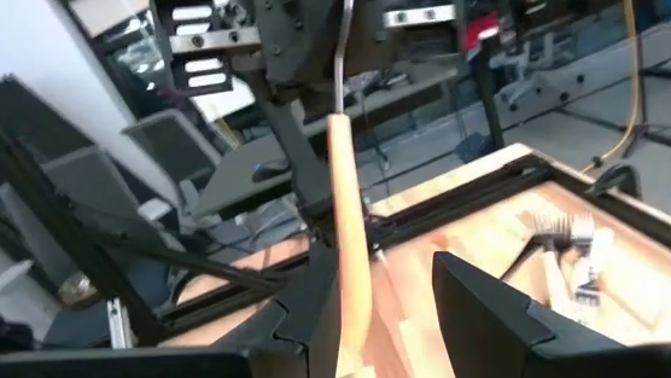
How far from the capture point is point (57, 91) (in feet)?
9.937

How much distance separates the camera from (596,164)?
6.963 feet

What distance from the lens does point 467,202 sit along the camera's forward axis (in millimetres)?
656

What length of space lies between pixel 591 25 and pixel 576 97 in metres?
0.898

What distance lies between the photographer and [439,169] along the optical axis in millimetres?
2823

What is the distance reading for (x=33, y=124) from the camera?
2648 millimetres

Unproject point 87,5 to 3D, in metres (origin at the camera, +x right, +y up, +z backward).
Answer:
(-1.901, 1.409, -3.131)

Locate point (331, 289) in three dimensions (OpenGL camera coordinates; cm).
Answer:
(-0.1, -2.0, -7.9)

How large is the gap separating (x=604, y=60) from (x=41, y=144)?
4501 mm

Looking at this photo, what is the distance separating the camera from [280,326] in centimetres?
6.4

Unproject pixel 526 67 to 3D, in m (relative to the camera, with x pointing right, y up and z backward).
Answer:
(1.635, 1.042, -3.249)

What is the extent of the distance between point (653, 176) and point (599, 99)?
125.9 cm

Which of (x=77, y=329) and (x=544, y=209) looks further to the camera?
(x=77, y=329)

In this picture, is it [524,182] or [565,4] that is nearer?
[524,182]

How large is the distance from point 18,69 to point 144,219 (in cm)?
210.5

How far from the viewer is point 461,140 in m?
3.048

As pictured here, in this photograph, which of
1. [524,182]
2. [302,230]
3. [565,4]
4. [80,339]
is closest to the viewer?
[524,182]

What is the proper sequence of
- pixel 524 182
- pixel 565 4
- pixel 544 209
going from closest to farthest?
1. pixel 544 209
2. pixel 524 182
3. pixel 565 4

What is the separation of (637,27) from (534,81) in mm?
1252

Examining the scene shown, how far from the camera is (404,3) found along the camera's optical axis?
0.251 meters

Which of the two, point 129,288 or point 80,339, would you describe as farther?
point 80,339

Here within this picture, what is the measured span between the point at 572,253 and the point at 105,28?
3725 mm

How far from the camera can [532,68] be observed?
127.78 inches
